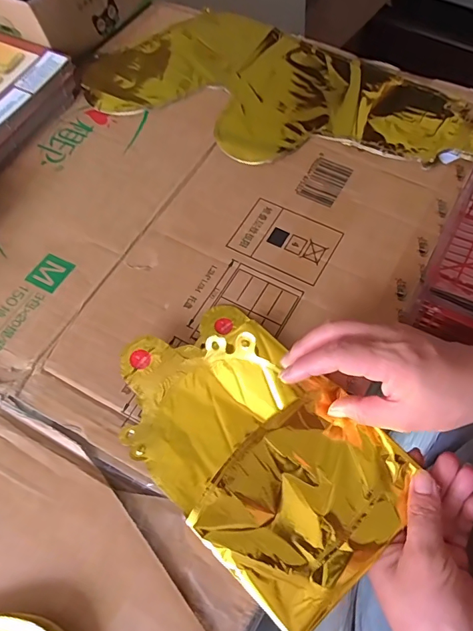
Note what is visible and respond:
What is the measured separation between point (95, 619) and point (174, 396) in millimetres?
154

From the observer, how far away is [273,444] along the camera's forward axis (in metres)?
0.29

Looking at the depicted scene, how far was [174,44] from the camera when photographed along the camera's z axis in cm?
55.0

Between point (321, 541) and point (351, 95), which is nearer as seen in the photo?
point (321, 541)

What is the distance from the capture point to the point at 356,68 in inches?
19.32

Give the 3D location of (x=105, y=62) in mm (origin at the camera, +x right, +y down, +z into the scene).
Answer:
(-149, -292, 546)

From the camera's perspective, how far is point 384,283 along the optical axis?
0.36 metres

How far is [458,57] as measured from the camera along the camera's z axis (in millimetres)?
1886

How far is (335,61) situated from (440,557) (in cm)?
51.1

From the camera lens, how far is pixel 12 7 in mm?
506

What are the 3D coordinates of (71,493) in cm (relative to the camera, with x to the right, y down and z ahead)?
(-11.7, 13.1, 30.3)

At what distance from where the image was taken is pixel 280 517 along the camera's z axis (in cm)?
27.0

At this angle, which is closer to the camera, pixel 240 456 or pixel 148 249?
pixel 240 456

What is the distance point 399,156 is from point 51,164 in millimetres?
363

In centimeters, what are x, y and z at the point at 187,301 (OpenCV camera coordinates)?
(-4.0, -1.0, 37.1)

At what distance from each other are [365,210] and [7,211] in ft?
1.16

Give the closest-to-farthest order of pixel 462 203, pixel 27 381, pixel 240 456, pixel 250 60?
pixel 240 456 → pixel 27 381 → pixel 250 60 → pixel 462 203

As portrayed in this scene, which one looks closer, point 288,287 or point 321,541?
point 321,541

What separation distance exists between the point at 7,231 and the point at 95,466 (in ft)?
0.83

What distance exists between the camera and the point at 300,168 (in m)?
0.43

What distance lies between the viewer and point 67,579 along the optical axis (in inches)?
10.79

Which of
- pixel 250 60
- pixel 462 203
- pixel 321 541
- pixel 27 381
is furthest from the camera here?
pixel 462 203

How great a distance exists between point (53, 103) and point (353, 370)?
0.46 meters
